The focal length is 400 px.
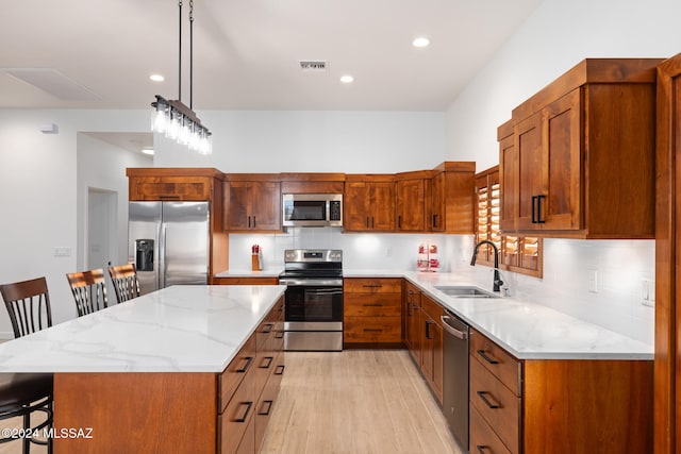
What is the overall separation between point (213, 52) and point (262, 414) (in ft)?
9.67

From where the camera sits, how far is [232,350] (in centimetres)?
169

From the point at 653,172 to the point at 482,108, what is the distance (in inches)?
98.5

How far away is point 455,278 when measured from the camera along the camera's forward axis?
14.4 ft

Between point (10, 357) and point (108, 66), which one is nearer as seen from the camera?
point (10, 357)

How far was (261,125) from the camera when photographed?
5.34m

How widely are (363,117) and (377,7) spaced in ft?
8.29

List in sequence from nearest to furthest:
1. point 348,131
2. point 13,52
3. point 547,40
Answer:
1. point 547,40
2. point 13,52
3. point 348,131

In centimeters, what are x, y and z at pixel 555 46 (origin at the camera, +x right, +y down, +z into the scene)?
(140, -117, 262)

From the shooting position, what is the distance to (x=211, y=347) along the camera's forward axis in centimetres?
172

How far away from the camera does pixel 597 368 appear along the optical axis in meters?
1.68

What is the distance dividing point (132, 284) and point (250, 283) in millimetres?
1399

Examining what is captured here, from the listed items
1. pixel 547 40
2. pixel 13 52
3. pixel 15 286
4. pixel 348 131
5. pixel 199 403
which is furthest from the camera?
pixel 348 131

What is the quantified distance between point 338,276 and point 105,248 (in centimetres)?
412

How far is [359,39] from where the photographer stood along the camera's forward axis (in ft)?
10.8

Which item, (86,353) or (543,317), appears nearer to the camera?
(86,353)

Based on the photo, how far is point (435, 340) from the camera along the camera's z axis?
3193mm

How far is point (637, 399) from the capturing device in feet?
5.45

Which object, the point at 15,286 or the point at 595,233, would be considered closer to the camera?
the point at 595,233

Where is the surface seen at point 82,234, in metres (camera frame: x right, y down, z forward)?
(-3.39, 0.10, 5.30)

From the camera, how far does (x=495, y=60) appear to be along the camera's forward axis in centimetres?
357

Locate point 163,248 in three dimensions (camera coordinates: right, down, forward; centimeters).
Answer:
(-203, 24, 463)

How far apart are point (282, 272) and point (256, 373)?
2768 millimetres
